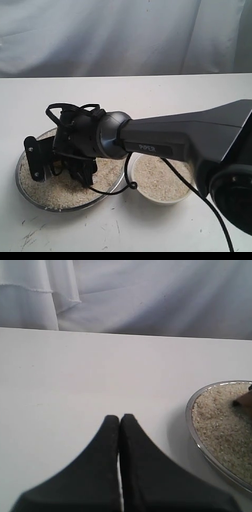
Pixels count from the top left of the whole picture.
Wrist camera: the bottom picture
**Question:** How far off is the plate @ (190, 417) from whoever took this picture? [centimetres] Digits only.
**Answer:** 35.4

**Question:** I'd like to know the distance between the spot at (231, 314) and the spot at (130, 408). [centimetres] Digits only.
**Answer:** 56.3

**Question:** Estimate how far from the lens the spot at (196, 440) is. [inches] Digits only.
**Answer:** 12.7

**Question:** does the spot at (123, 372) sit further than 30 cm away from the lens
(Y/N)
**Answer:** Y.

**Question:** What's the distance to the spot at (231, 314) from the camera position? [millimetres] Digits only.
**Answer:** 810

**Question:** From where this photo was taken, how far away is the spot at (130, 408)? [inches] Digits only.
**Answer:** 16.7

